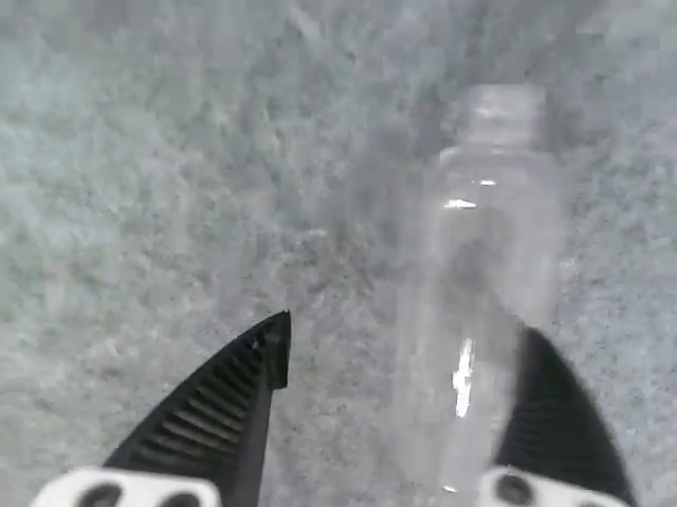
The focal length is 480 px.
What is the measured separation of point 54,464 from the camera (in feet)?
0.511

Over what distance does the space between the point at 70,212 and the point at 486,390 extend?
0.470 feet

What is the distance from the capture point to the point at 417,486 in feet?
0.563

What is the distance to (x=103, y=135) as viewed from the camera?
138mm

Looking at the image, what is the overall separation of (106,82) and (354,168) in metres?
0.074

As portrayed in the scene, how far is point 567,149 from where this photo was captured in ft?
0.474

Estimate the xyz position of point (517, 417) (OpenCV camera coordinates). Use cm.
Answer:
(3.3, 3.1, 9.2)

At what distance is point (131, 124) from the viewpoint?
13.8cm

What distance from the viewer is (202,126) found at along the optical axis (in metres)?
0.139

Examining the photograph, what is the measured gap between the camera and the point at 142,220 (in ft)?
0.469

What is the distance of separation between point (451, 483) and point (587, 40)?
153 mm

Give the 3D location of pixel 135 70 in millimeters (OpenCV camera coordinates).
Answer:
(-60, -52, 135)

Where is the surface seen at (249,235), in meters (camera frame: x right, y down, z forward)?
(-0.030, -0.006, 0.143)

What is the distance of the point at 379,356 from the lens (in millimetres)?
156

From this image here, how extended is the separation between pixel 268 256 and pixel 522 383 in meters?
0.080

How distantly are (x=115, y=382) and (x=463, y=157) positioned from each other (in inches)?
5.06

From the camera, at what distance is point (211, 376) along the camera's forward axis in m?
0.102

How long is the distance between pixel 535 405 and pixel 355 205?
7.5 cm
